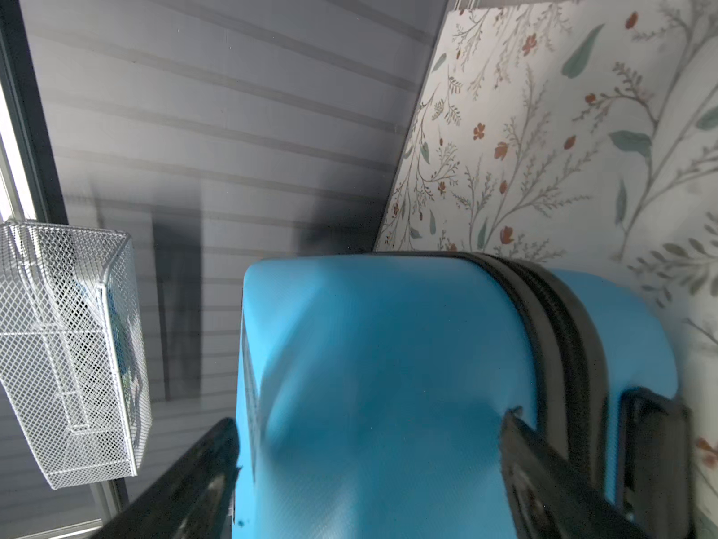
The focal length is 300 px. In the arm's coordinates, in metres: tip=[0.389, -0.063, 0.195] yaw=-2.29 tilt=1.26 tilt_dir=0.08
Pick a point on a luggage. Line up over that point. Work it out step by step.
Luggage: pixel (549, 360)
Spot straight below the gripper: (367, 435)
Gap right in the picture: about 0.015 m
Gap up in the picture: about 0.020 m
Picture right, in the arm's axes = (cos(yaw), sin(yaw)) = (cos(-2.29), sin(-2.29)) = (-0.659, -0.752)
Picture up, in the arm's axes = (-sin(yaw), cos(yaw)) = (0.752, -0.659)
Move = gap right * picture right + gap up * picture up = 0.015 * (-0.659, -0.752) + 0.020 * (0.752, -0.659) = (0.005, -0.024) m
New position = tip + move = (0.389, -0.063) + (0.005, -0.024) = (0.394, -0.087) m
Length of the move = sqrt(0.005^2 + (-0.024)^2) = 0.025 m
Lined up to begin with (within 0.02 m)? 0.025 >= 0.02, so no
